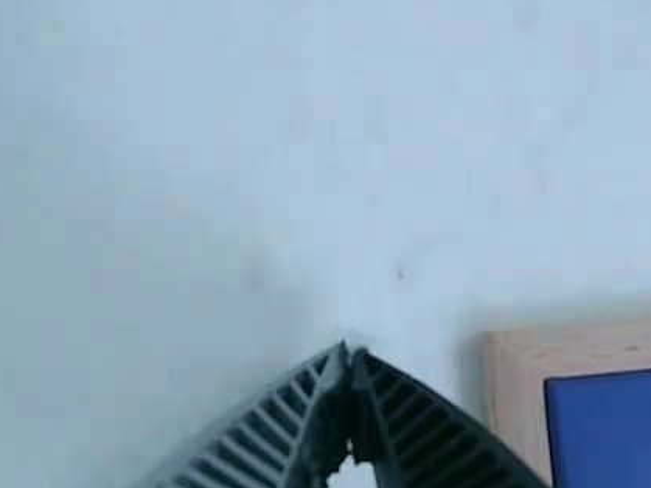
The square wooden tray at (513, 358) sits 13.8 cm from the camera.
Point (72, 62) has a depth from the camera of 15.4 cm.
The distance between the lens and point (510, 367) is 13.8 cm.
